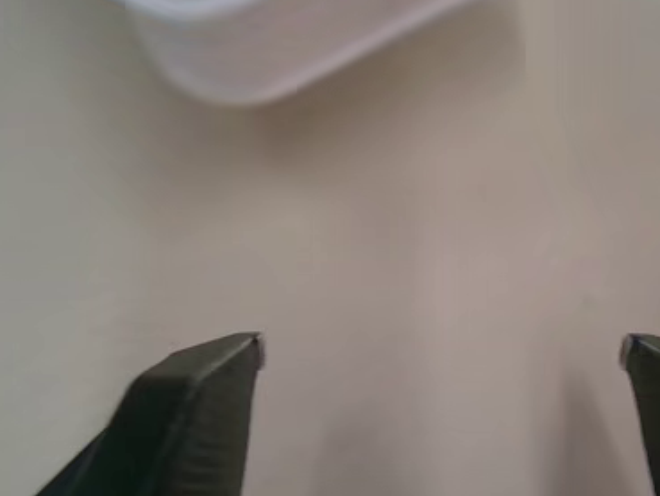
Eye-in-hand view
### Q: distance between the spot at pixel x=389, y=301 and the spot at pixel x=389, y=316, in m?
~0.003 m

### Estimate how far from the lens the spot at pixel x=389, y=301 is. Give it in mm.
~130 mm

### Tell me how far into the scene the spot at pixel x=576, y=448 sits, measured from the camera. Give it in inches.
~4.3 in

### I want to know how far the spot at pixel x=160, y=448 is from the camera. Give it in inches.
~2.6 in

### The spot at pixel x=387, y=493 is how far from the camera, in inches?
~4.4 in

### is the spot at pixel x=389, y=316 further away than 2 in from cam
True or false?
True

